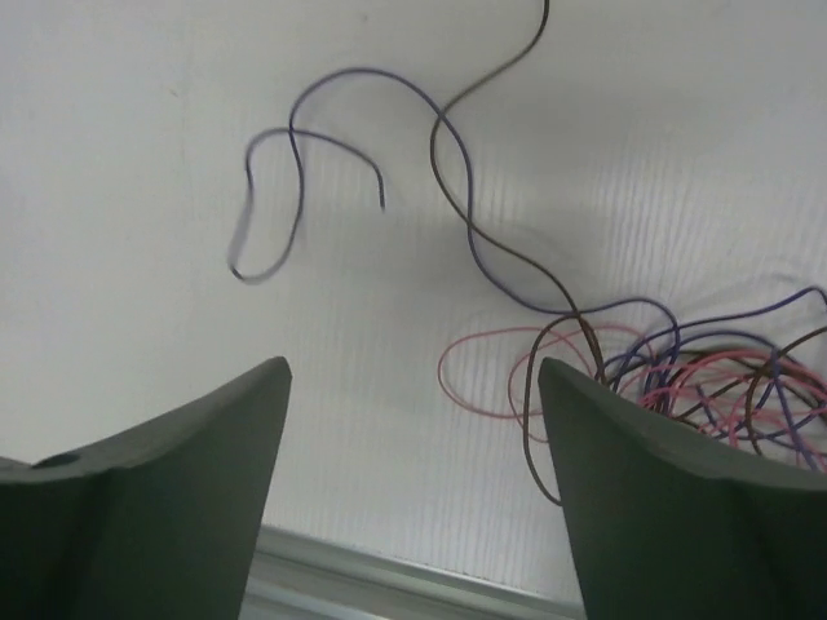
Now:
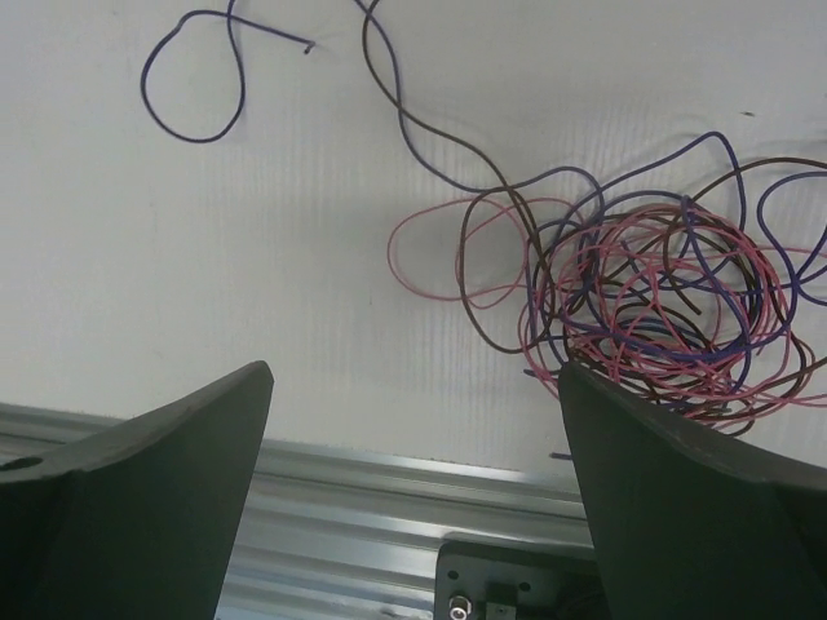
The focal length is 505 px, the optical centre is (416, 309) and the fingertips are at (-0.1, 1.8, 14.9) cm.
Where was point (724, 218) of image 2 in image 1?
[814, 372]
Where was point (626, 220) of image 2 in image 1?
[702, 360]
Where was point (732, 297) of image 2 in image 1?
[815, 458]
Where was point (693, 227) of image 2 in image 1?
[779, 377]
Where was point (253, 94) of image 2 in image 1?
[313, 204]
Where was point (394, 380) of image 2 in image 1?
[432, 491]
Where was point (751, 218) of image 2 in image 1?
out of view
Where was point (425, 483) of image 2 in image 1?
[455, 592]
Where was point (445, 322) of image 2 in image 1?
[492, 439]
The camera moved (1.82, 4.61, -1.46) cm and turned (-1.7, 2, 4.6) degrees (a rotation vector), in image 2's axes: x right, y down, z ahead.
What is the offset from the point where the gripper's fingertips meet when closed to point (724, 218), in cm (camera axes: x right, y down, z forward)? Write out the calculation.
Match in image 1: (814, 372)
Lens distortion: small
Without the rotation = (814, 372) rotated by (1.7, -2, -4.6) degrees = (788, 325)
Shift in y = 325 - 218 = 107 px
Pixels from centre = 325 - 309 = 16 px
Depth = (focal length * move down - pixels from centre * move ahead) / shift = (505 * 4.61 - 16 * (-1.46)) / 107 = (2328.05 - (-23.36)) / 107 = 2351.41 / 107 = 22.0 cm
Right of the camera = (x - centre x) * depth / focal length = (724 - 416) * 22.0 / 505 = 13.4 cm
Down from the camera = (y - centre y) * depth / focal length = (218 - 309) * 22.0 / 505 = -4.0 cm
Offset = (right, down, depth) - fingertips = (13.4, -4.0, 22.0) - (-0.1, 1.8, 14.9) = (13.5, -5.8, 7.1) cm
Would the fingertips close on that exact spot? no
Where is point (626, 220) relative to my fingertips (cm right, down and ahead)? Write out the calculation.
Match in image 1: (702, 360)
Lens distortion: small
Without the rotation = (702, 360) rotated by (1.7, -2, -4.6) degrees = (681, 322)
Shift in y = 322 - 220 = 102 px
Pixels from centre = 322 - 309 = 13 px
Depth = (focal length * move down - pixels from centre * move ahead) / shift = (505 * 4.61 - 13 * (-1.46)) / 102 = (2328.05 - (-18.98)) / 102 = 2347.03 / 102 = 23.0 cm
Right of the camera = (x - centre x) * depth / focal length = (626 - 416) * 23.0 / 505 = 9.6 cm
Down from the camera = (y - centre y) * depth / focal length = (220 - 309) * 23.0 / 505 = -4.1 cm
Offset = (right, down, depth) - fingertips = (9.6, -4.1, 23.0) - (-0.1, 1.8, 14.9) = (9.7, -5.9, 8.1) cm
Would the fingertips close on that exact spot? no
